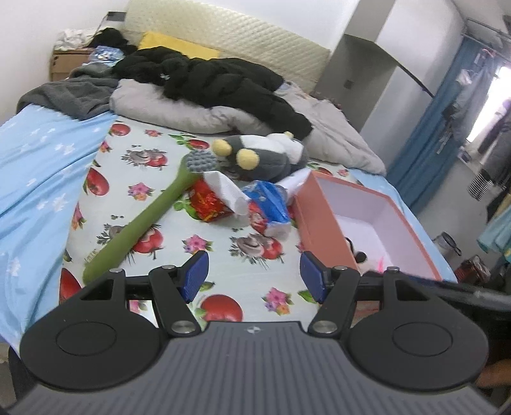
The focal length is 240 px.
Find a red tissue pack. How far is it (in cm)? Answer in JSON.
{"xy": [211, 199], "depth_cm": 48.6}
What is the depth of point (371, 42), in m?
1.469
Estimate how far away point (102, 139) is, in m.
0.546
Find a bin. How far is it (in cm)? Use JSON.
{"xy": [449, 244], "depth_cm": 168.0}
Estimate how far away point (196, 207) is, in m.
0.502
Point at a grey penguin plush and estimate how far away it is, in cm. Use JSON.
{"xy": [265, 155], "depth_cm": 59.6}
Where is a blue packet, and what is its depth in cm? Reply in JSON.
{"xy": [271, 206], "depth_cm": 54.3}
